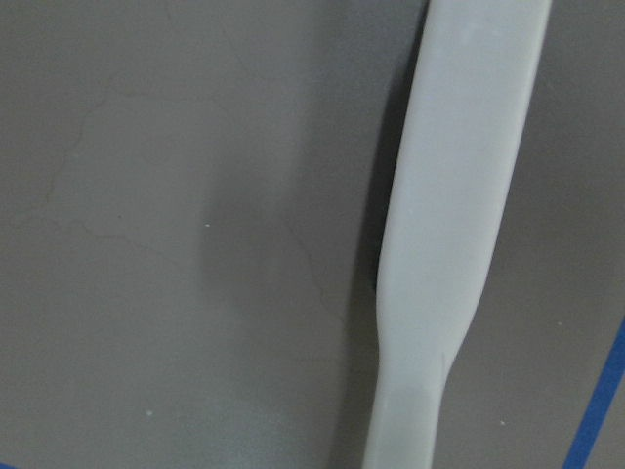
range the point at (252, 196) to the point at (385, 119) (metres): 0.07
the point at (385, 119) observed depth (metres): 0.21
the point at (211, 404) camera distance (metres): 0.23
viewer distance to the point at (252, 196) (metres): 0.21
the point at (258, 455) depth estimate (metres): 0.23
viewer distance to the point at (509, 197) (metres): 0.21
